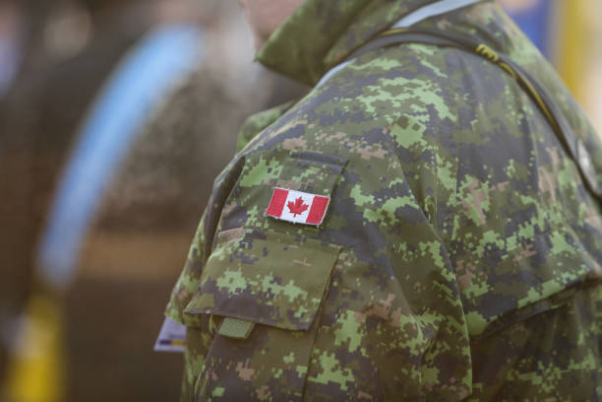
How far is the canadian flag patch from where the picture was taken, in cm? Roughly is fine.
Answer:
92 cm.
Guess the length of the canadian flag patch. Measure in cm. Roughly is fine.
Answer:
5 cm.
